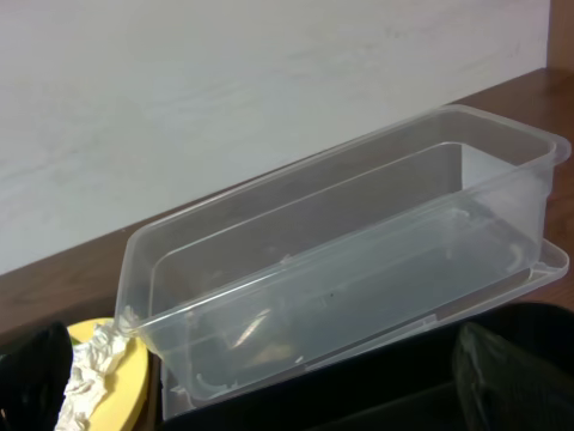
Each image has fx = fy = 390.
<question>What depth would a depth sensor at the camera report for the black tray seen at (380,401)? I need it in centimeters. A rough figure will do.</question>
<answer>25</answer>
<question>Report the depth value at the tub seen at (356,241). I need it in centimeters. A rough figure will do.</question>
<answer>25</answer>
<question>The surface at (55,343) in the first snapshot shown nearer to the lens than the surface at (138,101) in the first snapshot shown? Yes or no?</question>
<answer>yes</answer>
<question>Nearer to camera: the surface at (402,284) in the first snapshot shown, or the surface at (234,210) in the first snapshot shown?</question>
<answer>surface at (402,284) in the first snapshot shown</answer>
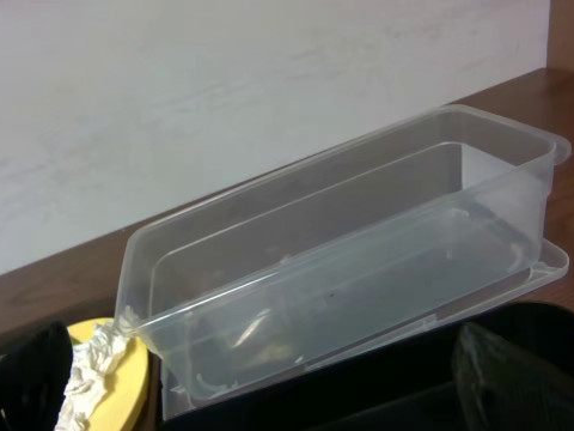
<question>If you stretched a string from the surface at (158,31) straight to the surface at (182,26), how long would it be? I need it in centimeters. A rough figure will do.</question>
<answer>3</answer>
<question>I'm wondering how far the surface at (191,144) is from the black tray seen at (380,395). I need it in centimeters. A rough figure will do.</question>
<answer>44</answer>
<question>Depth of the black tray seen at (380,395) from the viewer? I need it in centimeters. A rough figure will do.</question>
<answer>25</answer>
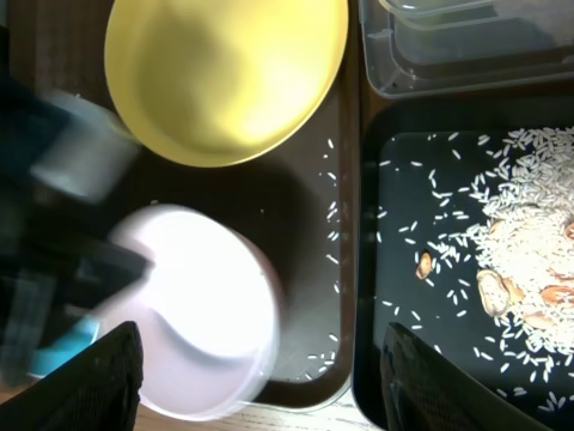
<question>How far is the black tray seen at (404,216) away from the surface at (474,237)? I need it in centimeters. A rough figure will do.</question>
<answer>4</answer>
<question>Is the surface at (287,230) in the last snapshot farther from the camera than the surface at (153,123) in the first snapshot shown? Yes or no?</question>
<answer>no</answer>
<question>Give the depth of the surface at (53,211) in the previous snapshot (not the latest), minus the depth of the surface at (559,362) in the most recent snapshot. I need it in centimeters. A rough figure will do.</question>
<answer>34</answer>
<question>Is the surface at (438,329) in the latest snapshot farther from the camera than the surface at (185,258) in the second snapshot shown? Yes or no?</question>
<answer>no</answer>
